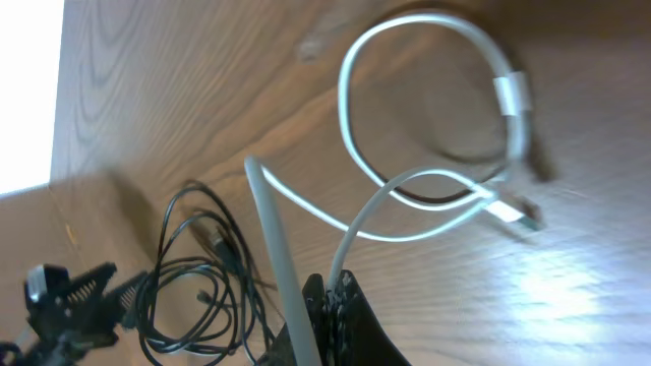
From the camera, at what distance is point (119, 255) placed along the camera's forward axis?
662 millimetres

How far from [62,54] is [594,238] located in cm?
66.7

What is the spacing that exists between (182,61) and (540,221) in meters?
0.297

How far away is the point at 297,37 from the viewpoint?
0.672 feet

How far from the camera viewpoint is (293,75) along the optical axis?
0.217 m

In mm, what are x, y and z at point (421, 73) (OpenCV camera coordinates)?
(49, -53, 163)

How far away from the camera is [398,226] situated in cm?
20.1

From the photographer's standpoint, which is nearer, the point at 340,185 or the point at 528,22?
the point at 528,22

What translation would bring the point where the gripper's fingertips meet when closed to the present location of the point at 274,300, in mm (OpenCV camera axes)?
(-47, 82, 229)

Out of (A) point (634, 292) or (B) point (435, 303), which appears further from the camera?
(B) point (435, 303)

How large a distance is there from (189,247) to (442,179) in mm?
346

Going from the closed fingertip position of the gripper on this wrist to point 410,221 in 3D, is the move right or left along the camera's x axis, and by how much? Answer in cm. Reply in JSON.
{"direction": "right", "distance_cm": 5.2}

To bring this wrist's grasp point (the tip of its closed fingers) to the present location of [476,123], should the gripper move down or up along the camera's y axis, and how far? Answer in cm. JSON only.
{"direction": "up", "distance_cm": 6.2}

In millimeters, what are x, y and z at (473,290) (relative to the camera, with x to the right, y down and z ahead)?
(84, 60, 182)

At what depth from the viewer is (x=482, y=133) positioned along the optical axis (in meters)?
0.154

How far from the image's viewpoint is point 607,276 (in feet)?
0.457

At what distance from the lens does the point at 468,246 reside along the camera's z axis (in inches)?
6.94

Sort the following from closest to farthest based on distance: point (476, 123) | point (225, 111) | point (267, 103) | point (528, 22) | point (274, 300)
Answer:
point (528, 22)
point (476, 123)
point (267, 103)
point (225, 111)
point (274, 300)

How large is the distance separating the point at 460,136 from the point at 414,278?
0.094m

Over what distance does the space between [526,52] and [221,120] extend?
228 millimetres

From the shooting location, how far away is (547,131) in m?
0.137

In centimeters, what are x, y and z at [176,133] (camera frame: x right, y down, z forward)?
(-15.3, -5.0, 34.5)

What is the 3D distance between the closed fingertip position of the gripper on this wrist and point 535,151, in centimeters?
11.4

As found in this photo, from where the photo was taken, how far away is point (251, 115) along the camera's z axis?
25.6cm

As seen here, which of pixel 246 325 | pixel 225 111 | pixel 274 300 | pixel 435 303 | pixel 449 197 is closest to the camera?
pixel 449 197

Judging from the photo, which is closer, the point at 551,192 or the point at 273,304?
the point at 551,192
